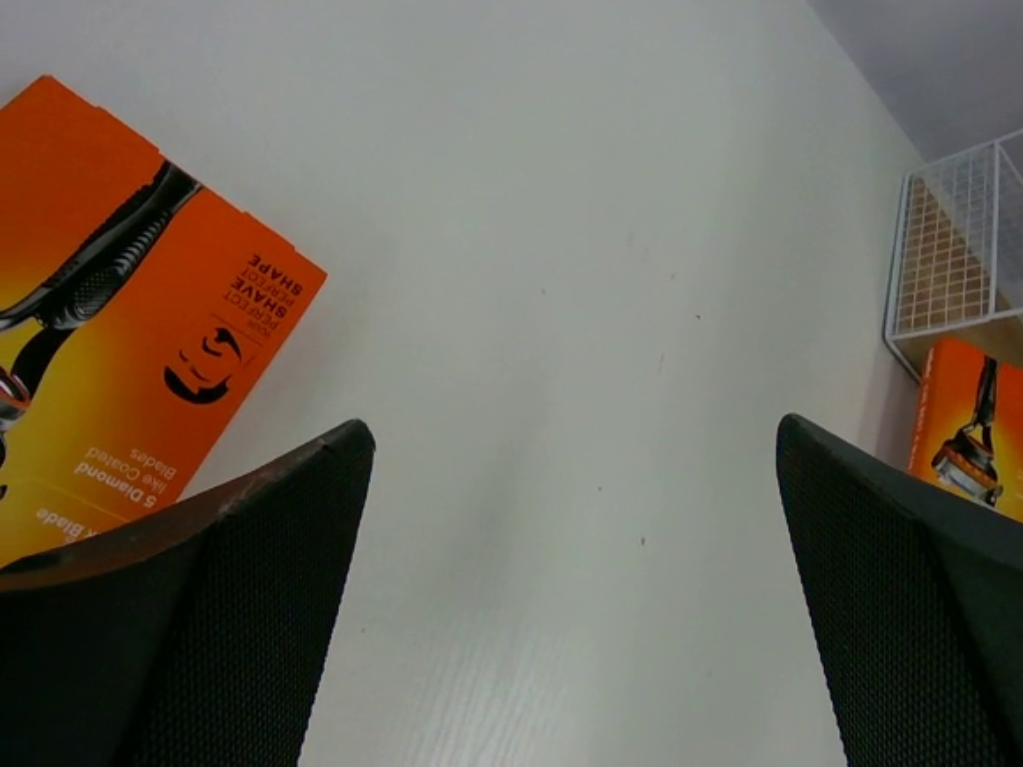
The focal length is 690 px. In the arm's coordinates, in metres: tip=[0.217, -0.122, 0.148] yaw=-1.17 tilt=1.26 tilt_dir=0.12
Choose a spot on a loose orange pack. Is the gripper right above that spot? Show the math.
Loose orange pack: pixel (126, 309)
Going straight down, the gripper lands at: (315, 478)
Offset right in the image ≈ -0.071 m
Offset up in the image ≈ 0.044 m
Image right, in the arm's axes = (cos(yaw), sin(yaw)) = (cos(-1.17), sin(-1.17)) = (0.390, -0.921)
Image up, in the arm's axes = (-sin(yaw), cos(yaw)) = (0.921, 0.390)
Move = offset right × image right + offset up × image up = -0.071 × (0.390, -0.921) + 0.044 × (0.921, 0.390) = (0.013, 0.083) m
Target = tip + move = (0.217, -0.122) + (0.013, 0.083) = (0.230, -0.039) m
Distance to move = √(0.013² + 0.083²) = 0.084 m
Lined up (within 0.02 m)? 0.084 ≥ 0.02, so no
